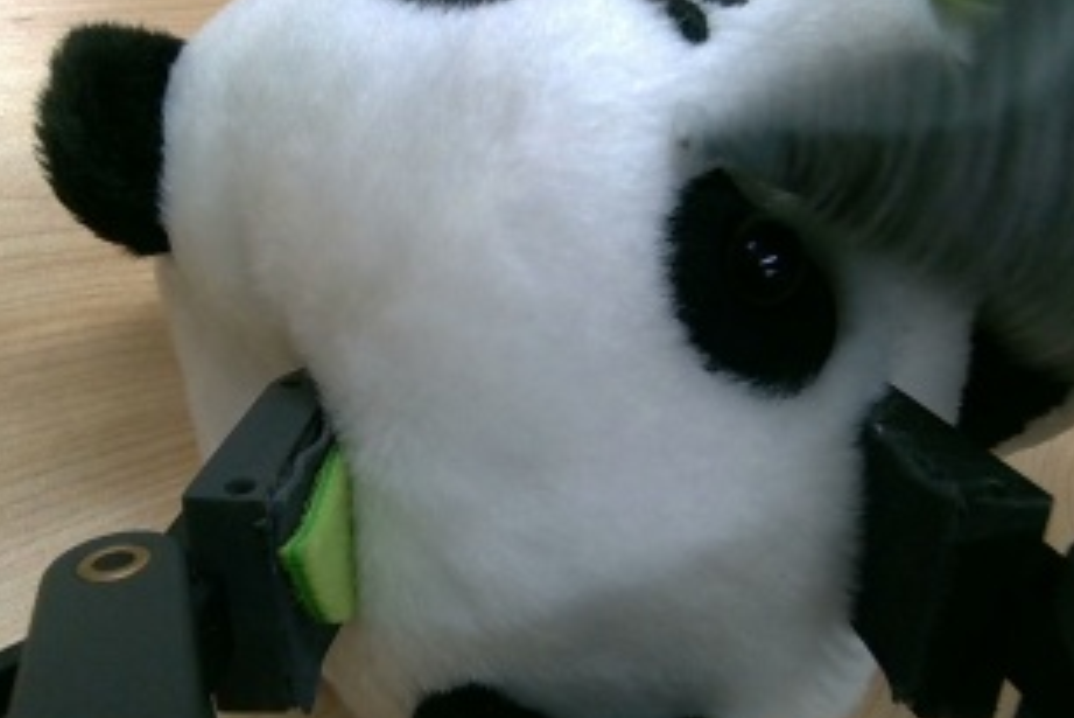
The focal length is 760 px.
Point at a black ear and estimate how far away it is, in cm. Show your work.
Position in the image: (113, 61)
Edge pixels: (39, 135), (162, 141)
Size in the image = sqrt((162 - 39)^2 + (141 - 135)^2) = 123 px
Actual size: about 1.9 cm
Depth = focal length * actual size / size in the image = 760 * 1.9 / 123 = 11.7 cm
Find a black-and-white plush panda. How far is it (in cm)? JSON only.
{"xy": [418, 176], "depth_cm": 8.7}
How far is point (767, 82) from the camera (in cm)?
8.1
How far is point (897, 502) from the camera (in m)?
0.075
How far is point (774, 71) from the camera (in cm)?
8.1
